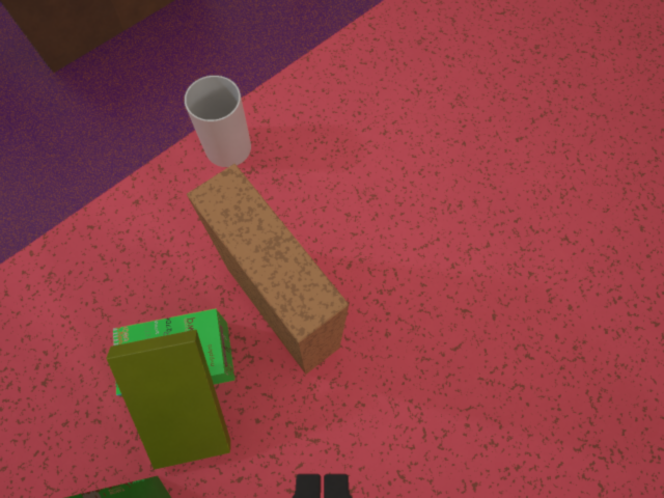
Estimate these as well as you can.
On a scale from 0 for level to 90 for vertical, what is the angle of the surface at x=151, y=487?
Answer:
90°.
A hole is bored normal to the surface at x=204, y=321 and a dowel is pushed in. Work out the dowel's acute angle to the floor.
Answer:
90°.
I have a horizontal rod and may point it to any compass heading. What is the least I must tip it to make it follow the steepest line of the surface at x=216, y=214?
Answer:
0°.
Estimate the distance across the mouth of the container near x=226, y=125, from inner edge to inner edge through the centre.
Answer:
0.042 m.
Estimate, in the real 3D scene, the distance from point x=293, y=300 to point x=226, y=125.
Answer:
0.192 m.
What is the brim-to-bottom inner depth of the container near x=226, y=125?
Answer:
0.069 m.
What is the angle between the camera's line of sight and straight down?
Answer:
21°.
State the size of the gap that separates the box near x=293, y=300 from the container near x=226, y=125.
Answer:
0.084 m.
